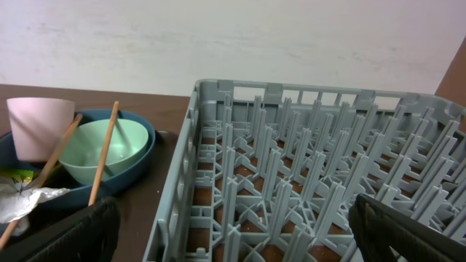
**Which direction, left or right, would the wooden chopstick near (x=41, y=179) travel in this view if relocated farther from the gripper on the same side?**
left

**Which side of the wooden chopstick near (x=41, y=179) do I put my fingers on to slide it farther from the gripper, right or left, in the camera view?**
right

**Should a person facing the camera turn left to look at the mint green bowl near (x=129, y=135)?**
no

